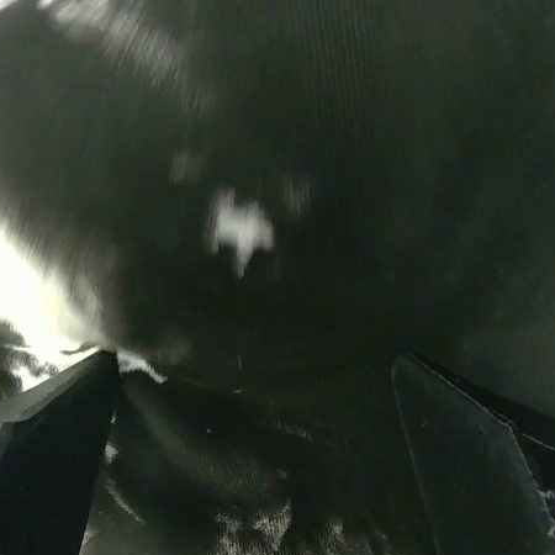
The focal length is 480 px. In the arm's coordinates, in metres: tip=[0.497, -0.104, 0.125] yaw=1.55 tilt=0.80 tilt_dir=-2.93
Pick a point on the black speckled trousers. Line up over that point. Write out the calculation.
Black speckled trousers: pixel (355, 173)
Going straight down, the gripper lands at: (255, 364)
Error right in the picture ≈ 0.031 m
Error up in the picture ≈ 0.056 m
Picture right, in the arm's axes = (cos(yaw), sin(yaw)) = (cos(1.55), sin(1.55)) = (0.021, 1.000)
Picture up, in the arm's axes = (-sin(yaw), cos(yaw)) = (-1.000, 0.021)
Move = error right * picture right + error up * picture up = 0.031 * (0.021, 1.000) + 0.056 * (-1.000, 0.021) = (-0.055, 0.032) m
New position = tip + move = (0.497, -0.104) + (-0.055, 0.032) = (0.442, -0.072) m
Length of the move = sqrt((-0.055)^2 + 0.032^2) = 0.064 m
Lined up before the move (within 0.02 m)? 0.064 >= 0.02, so no
